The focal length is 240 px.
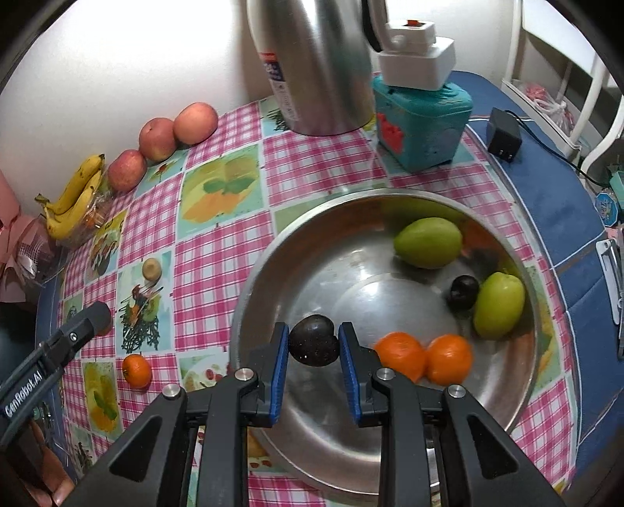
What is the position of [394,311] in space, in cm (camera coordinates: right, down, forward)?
(6.7, 3.4, 18.2)

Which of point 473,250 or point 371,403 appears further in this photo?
point 473,250

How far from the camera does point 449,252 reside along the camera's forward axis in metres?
0.158

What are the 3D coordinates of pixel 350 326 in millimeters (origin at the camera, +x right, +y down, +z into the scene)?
(20, 30, 119)

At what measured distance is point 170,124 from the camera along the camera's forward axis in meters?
0.304

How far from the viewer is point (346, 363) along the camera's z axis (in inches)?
3.71

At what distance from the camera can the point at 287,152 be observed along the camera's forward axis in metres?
0.267

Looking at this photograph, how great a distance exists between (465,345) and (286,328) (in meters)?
0.121

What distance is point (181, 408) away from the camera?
0.061 metres

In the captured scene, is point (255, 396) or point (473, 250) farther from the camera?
point (473, 250)

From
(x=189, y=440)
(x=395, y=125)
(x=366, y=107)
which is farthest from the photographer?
(x=366, y=107)

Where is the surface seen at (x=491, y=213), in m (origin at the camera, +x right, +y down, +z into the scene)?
(0.185, -0.056, 0.189)

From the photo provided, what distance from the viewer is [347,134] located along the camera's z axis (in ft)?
0.862

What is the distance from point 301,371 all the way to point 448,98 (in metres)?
0.263

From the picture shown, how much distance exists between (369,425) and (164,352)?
9.07 inches

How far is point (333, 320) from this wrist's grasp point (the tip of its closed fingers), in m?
0.063

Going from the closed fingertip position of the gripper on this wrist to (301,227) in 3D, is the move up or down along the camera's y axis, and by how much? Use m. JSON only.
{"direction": "up", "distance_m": 0.069}

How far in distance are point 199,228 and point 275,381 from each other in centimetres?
22.7

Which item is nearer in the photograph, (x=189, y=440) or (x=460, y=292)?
(x=189, y=440)

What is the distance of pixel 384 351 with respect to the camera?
142 millimetres

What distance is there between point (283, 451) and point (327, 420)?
4.4 centimetres

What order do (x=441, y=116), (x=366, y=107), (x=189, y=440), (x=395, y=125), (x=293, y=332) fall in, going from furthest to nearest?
(x=366, y=107), (x=395, y=125), (x=441, y=116), (x=293, y=332), (x=189, y=440)

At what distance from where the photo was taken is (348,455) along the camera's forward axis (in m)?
0.143

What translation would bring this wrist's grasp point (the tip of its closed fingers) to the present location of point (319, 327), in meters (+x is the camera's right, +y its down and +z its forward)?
(0.003, -0.006, -0.010)

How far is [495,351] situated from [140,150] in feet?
1.866

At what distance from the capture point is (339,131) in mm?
261

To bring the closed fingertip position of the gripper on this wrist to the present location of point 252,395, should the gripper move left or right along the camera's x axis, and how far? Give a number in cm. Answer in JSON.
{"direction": "left", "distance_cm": 2.2}
